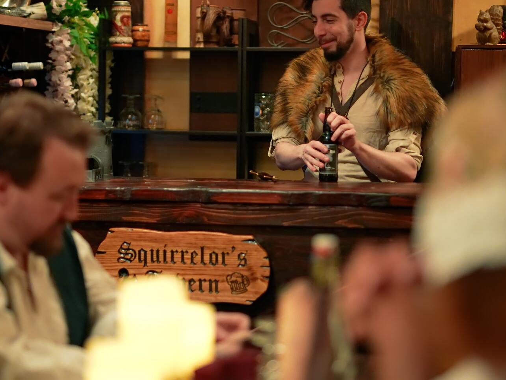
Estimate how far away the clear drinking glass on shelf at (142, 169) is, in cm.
571.5
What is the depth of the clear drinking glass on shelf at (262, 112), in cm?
534.4
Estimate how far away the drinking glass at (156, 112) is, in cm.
558.6
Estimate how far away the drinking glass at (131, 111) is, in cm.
553.9
